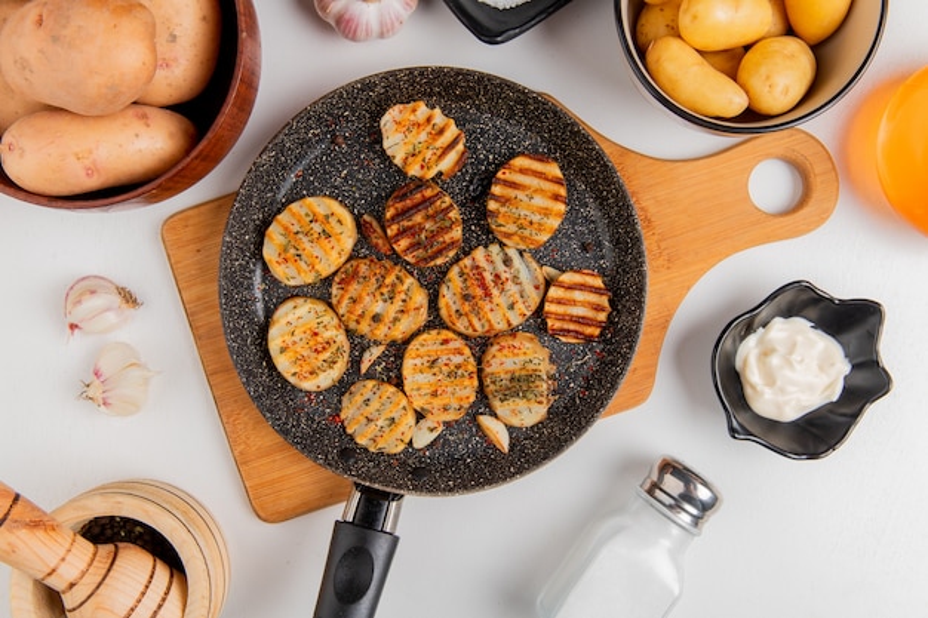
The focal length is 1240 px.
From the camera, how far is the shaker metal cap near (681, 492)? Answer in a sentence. The shaker metal cap near (681, 492) has a depth from the camera of 71 centimetres.
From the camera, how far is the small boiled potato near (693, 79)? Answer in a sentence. The small boiled potato near (693, 79) has a depth from the camera of 67 centimetres.
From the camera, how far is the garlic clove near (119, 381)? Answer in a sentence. The garlic clove near (119, 381) has a depth from the camera of 73 centimetres.
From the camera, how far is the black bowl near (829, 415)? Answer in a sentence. The black bowl near (829, 415) has a depth from the camera of 74 centimetres.
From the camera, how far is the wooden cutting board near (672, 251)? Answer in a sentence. The wooden cutting board near (672, 251) has a depth from the camera of 74 centimetres.
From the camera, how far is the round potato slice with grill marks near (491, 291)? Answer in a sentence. The round potato slice with grill marks near (491, 291) has a depth from the camera of 72 centimetres.
